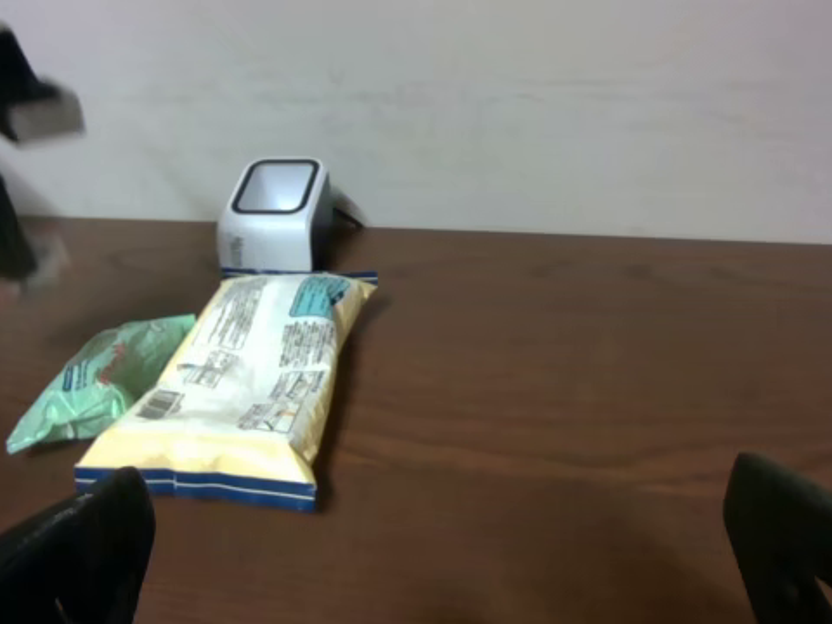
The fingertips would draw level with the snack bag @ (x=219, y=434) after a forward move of 170 mm.
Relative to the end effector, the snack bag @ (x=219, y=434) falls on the left.
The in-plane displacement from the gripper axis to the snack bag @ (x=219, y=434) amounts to 111 mm to the left and 112 mm down.
